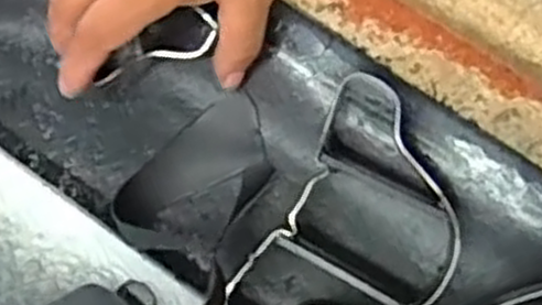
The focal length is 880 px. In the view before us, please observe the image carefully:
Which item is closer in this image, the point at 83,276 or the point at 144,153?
the point at 83,276

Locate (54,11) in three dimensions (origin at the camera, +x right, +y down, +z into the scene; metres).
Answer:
(-0.104, -0.068, 0.432)

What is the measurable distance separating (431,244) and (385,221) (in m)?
0.03

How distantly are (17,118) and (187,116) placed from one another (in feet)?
0.30

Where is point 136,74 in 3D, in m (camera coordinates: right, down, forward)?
(-0.072, -0.042, 0.477)

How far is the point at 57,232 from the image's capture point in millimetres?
431

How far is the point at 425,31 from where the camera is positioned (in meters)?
0.46

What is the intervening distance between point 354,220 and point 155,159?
109 mm

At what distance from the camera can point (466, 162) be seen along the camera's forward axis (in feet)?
1.44

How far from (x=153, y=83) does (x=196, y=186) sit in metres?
0.06

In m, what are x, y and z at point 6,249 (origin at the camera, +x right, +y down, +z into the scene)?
(-0.126, 0.046, 0.430)

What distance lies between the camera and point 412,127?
1.452ft

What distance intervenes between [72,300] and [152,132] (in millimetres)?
104

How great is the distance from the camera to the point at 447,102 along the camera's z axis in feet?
1.48

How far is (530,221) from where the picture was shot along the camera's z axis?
0.43 meters

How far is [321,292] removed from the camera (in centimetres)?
45.1

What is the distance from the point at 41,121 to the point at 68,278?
97mm

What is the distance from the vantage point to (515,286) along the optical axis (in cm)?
43.4

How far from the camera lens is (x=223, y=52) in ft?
1.44
